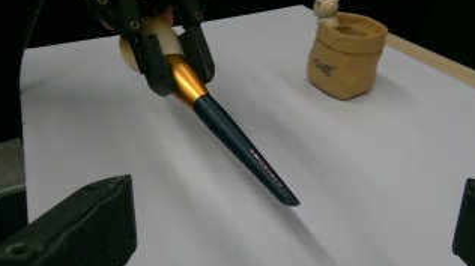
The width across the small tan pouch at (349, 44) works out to 7.5 cm.
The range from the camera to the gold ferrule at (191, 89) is 22.8 cm.
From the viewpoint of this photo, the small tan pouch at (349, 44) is 34.5 cm away.
